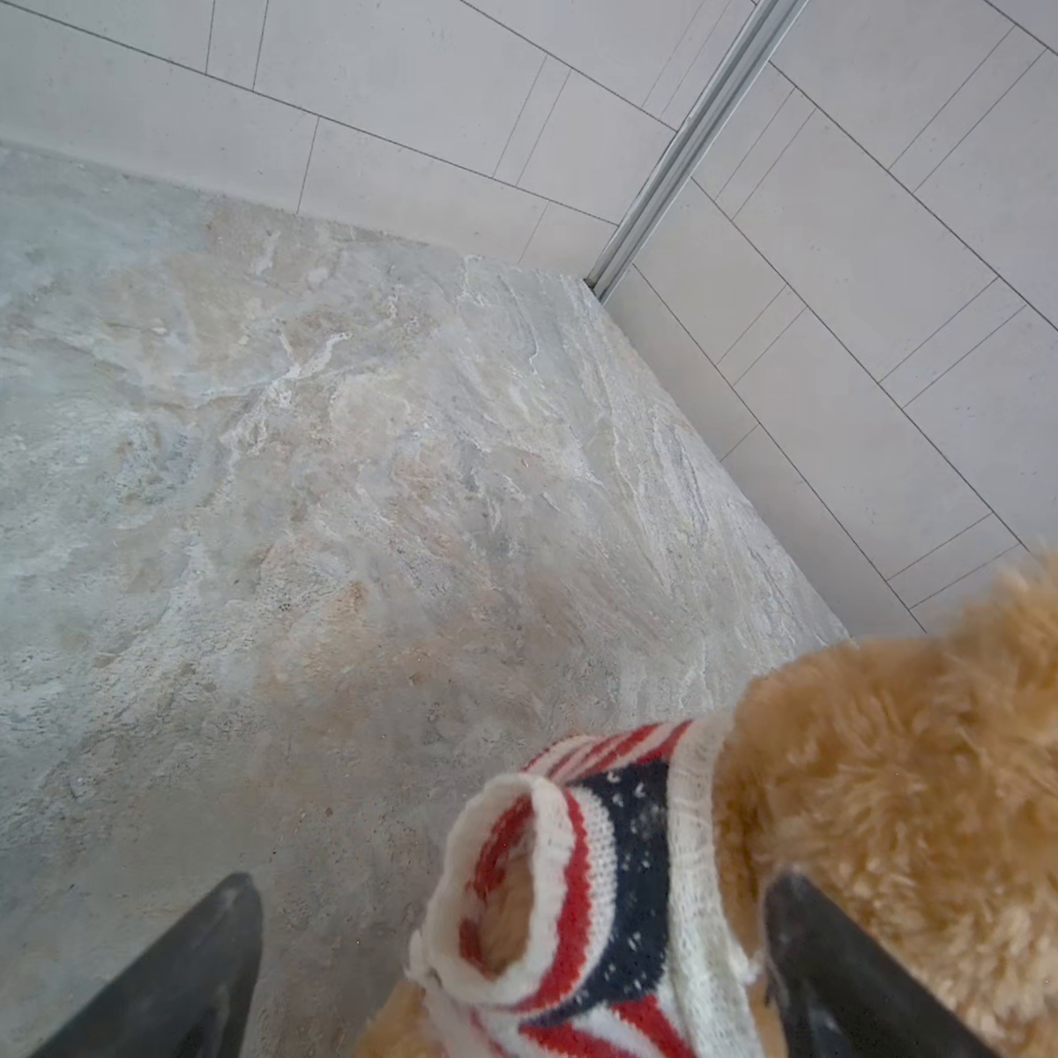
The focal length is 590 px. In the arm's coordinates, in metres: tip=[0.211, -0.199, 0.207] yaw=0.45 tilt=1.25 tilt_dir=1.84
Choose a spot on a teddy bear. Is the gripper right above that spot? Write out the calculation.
Teddy bear: at (1035, 784)
Spot straight below the gripper: (250, 1040)
Error right in the image ≈ 0.098 m
Error up in the image ≈ 0.021 m
Image right, in the arm's axes = (cos(yaw), sin(yaw)) = (cos(0.45), sin(0.45)) = (0.900, 0.435)
Image up, in the arm's axes = (-sin(yaw), cos(yaw)) = (-0.435, 0.900)
Move = error right × image right + error up × image up = 0.098 × (0.900, 0.435) + 0.021 × (-0.435, 0.900) = (0.079, 0.062) m
Target = tip + move = (0.211, -0.199) + (0.079, 0.062) = (0.290, -0.137) m
Distance to move = √(0.079² + 0.062²) = 0.100 m
Lined up (within 0.02 m)? 0.100 ≥ 0.02, so no
